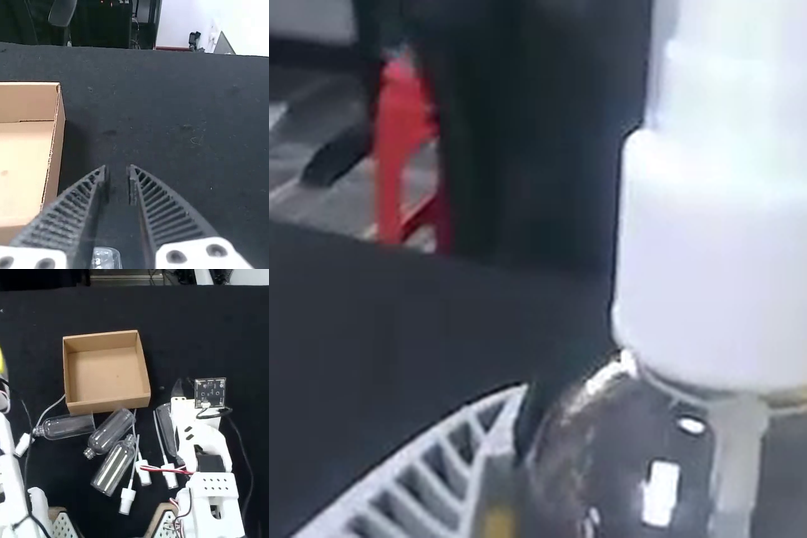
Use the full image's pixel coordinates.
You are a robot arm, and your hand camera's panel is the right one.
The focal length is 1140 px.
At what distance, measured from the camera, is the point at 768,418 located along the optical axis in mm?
107

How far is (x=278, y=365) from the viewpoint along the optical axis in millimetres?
481

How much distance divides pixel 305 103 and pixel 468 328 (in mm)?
2013

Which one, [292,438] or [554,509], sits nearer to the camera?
[554,509]

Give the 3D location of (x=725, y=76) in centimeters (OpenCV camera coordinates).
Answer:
(1.6, -1.7, 9.8)

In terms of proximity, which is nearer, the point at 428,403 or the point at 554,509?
the point at 554,509

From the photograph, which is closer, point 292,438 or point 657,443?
point 657,443

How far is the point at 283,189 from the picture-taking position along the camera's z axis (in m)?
2.111

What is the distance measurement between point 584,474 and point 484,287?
41.6 centimetres

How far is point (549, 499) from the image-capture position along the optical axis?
0.385 feet

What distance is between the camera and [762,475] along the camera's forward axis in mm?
106

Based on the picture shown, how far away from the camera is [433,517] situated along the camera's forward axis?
0.111m

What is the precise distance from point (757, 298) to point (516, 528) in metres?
0.037

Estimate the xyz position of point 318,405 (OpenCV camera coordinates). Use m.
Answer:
(-0.083, 0.052, 0.456)

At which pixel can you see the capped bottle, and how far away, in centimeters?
(725, 521), 10.6 centimeters

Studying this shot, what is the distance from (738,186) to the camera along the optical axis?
10.0cm

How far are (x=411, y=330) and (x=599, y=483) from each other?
1.287 feet

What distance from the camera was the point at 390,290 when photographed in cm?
53.0
